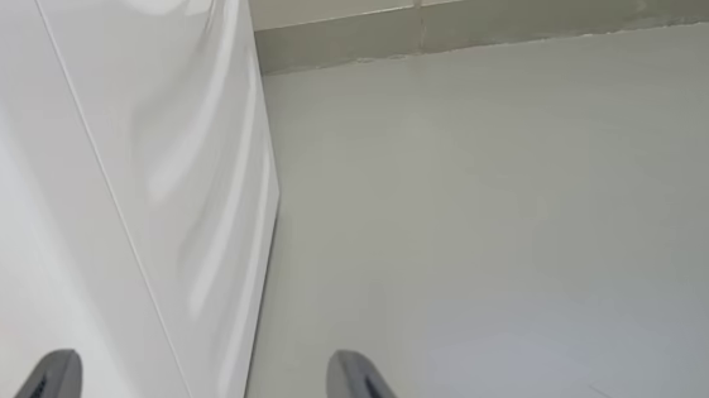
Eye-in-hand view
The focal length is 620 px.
Of the two, the point at (86,32) and the point at (568,282), which one is farther back? The point at (568,282)
What's the extra depth of the point at (317,4) beyond the point at (91,228)? 0.730 m
Does the point at (412,0) lie beyond 0.4 m of the camera? Yes
In three-dimensional space, how far apart are the point at (86,32) and the point at (568,282)? 0.482 m
Guess how far the point at (569,202) is from the lens. 0.689 m
If I'm looking through this camera, how far away is the point at (650,307)? 0.576 m
Estimate, in the real 3D scene, the distance from the point at (650,307) to the point at (412,0). 0.541 m
If I drew a straight line from the point at (91,228) to the point at (317,4), how long would it be? 0.790 m
